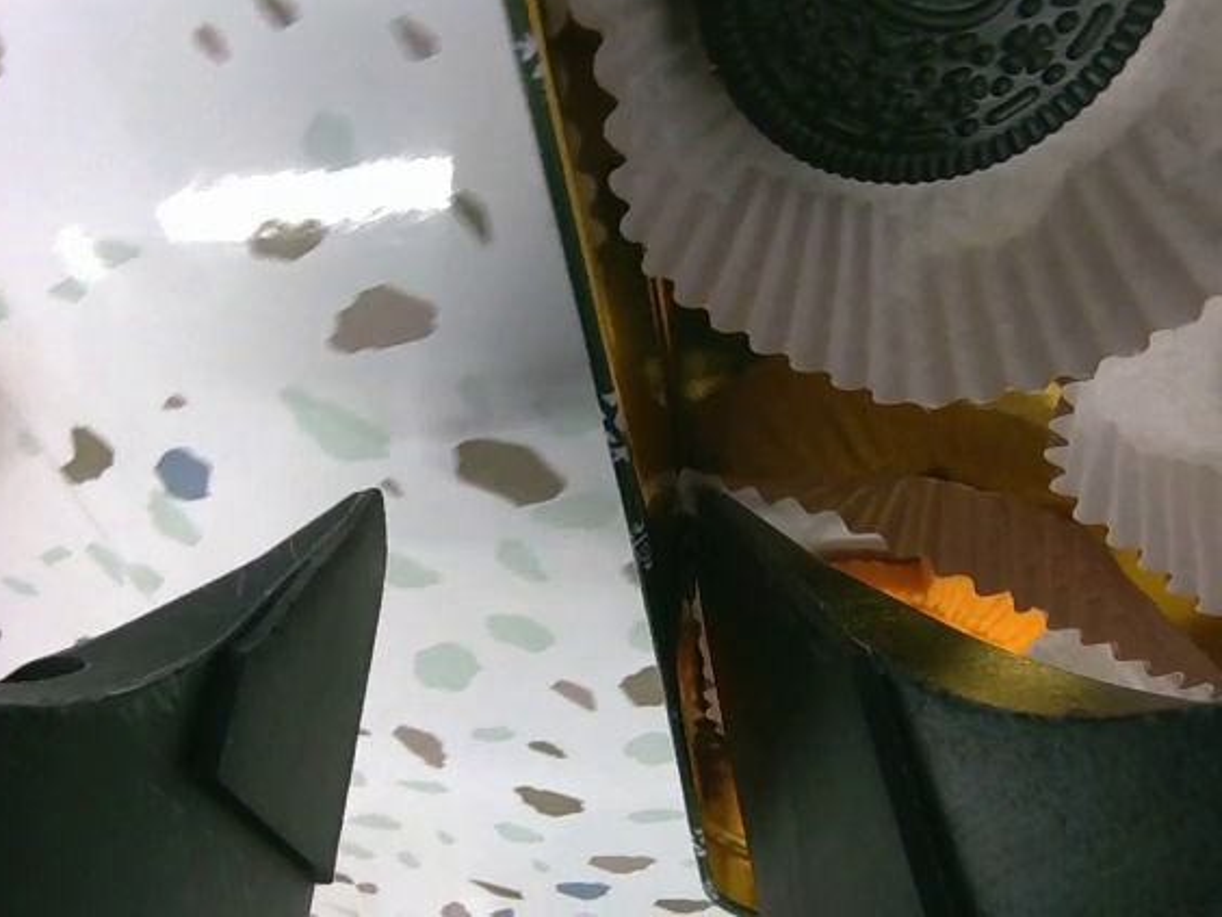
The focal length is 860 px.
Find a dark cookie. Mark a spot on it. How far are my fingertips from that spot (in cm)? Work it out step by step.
Where the fingertips would meet: at (537, 512), depth ≈ 14.9 cm
Dark cookie: at (906, 29), depth ≈ 9.5 cm
Ahead = object depth - fingertip depth = 9.5 - 14.9 = -5.4 cm
Right of the fingertips ≈ 4.2 cm
Down from the fingertips ≈ -6.1 cm
Total distance = √(ahead² + right² + down²) = √((-5.4)² + 4.2² + (-6.1)²) = 9.2 cm
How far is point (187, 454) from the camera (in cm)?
17.5
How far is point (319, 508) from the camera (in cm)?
17.8
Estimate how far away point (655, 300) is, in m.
0.121
